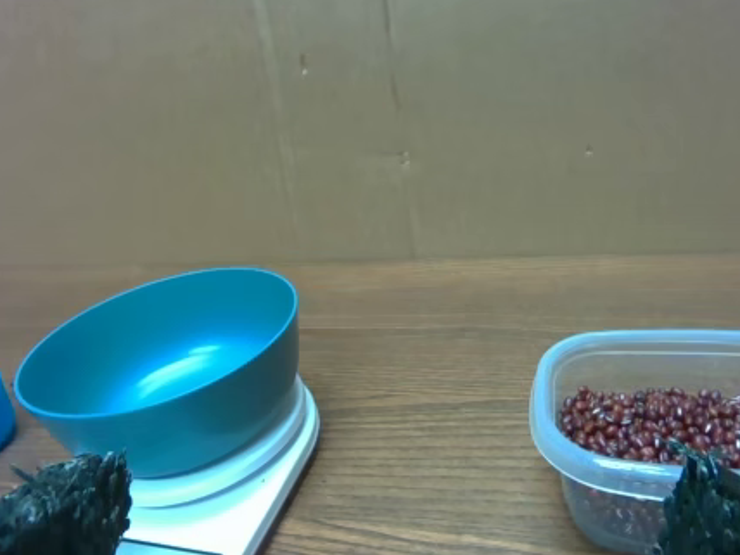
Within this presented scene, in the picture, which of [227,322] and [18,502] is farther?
[227,322]

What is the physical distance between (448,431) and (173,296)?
224mm

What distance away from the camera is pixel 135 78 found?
0.665 m

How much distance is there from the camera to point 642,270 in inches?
21.45

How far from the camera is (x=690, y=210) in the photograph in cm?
54.1

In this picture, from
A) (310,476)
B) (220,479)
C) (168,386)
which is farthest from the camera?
(168,386)

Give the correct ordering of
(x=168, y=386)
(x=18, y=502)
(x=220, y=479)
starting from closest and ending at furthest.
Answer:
(x=18, y=502), (x=220, y=479), (x=168, y=386)

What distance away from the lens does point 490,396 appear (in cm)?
40.5

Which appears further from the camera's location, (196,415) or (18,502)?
(196,415)

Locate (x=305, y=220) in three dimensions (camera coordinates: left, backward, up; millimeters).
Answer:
(76, -680, 68)

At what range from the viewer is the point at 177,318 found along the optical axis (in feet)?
1.409

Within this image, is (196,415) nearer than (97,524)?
No

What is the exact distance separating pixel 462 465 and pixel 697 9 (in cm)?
43.6

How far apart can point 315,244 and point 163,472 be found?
1.339ft

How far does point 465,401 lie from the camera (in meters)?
0.404

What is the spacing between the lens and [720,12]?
1.524 feet

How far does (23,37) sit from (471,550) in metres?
0.743

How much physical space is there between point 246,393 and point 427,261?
37.1 centimetres

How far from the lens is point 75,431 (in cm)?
28.8

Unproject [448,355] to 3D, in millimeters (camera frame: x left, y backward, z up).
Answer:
(-66, -464, -65)

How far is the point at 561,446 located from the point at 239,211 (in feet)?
1.766

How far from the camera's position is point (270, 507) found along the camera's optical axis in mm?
320

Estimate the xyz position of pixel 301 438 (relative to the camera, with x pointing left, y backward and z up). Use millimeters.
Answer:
(43, -364, -104)
